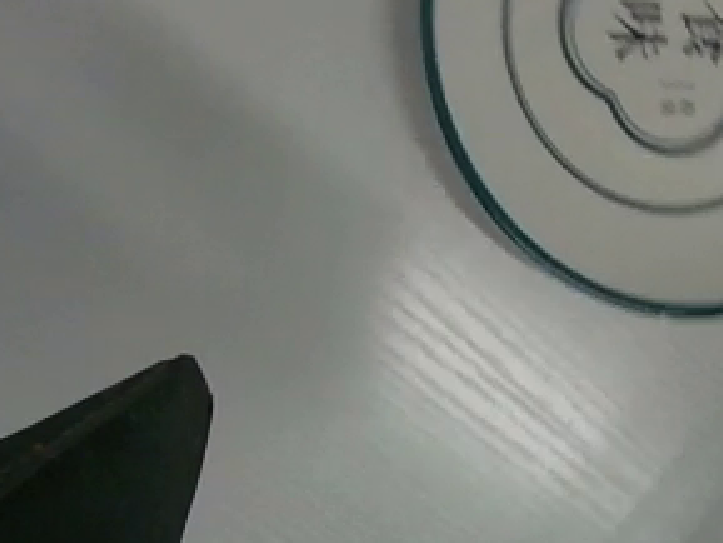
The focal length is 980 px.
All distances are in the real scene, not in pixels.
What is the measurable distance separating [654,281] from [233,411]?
0.448 ft

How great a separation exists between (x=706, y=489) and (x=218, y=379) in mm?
165

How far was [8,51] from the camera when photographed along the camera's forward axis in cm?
27.9

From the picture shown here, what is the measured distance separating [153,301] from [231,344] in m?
0.024

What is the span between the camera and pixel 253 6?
0.287 metres

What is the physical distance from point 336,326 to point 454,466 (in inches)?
2.27

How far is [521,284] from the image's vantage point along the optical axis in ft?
0.998

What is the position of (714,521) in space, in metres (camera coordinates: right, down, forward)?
(0.120, 0.086, 0.321)

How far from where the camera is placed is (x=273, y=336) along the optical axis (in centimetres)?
29.4

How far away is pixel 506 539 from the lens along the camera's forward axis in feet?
1.017

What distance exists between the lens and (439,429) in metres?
0.304

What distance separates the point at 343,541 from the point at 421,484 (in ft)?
0.094

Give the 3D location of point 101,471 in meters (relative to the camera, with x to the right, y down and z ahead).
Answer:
(-0.029, 0.023, 0.120)

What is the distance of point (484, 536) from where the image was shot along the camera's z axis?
0.309 meters

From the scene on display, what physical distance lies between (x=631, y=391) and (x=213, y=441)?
131 millimetres

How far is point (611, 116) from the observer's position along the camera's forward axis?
0.302 metres

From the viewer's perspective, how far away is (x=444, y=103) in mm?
282

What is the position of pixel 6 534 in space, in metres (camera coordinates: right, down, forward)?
(-0.033, 0.025, 0.100)
